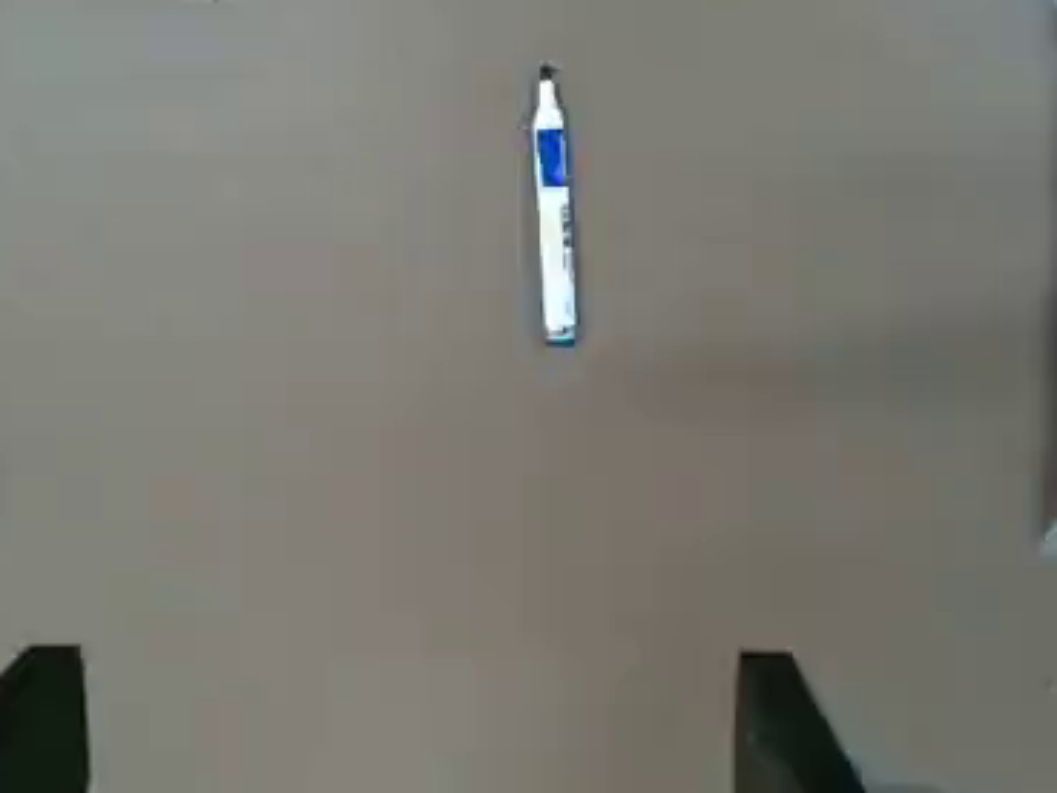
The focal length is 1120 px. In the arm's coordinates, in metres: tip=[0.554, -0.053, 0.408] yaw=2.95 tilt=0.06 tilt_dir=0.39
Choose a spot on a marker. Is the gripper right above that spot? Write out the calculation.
Marker: pixel (550, 124)
Going straight down, the gripper lands at: (516, 275)
Error right in the image ≈ 0.016 m
Error up in the image ≈ 0.074 m
Image right, in the arm's axes = (cos(yaw), sin(yaw)) = (cos(2.95), sin(2.95)) = (-0.982, 0.190)
Image up, in the arm's axes = (-sin(yaw), cos(yaw)) = (-0.190, -0.982)
Move = error right × image right + error up × image up = 0.016 × (-0.982, 0.190) + 0.074 × (-0.190, -0.982) = (-0.030, -0.070) m
Goal = tip + move = (0.554, -0.053) + (-0.030, -0.070) = (0.524, -0.123) m
Length of the move = √((-0.030)² + (-0.070)²) = 0.076 m
Lined up (within 0.02 m)? 0.076 ≥ 0.02, so no
